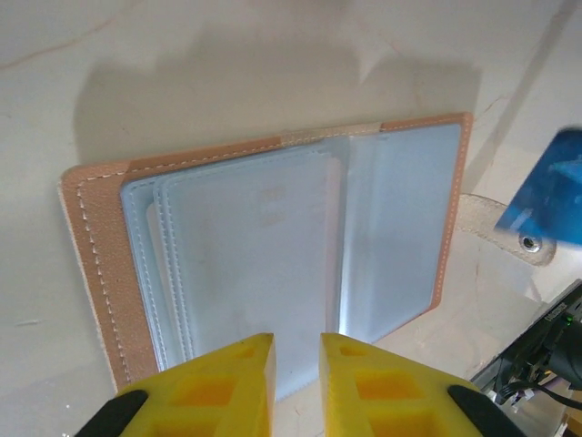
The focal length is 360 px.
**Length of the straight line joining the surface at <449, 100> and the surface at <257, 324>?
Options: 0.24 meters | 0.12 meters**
0.12 meters

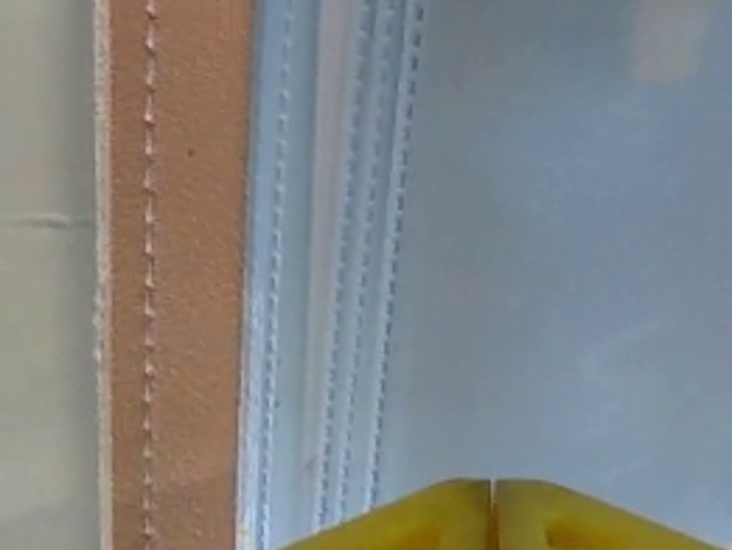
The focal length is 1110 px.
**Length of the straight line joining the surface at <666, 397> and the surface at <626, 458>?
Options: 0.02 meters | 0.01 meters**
0.01 meters

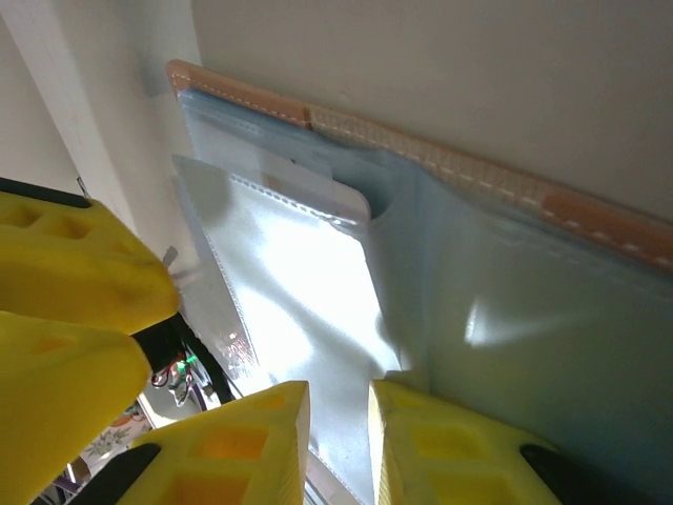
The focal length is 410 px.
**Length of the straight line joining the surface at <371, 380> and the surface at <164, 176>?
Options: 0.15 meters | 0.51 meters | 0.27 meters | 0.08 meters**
0.15 meters

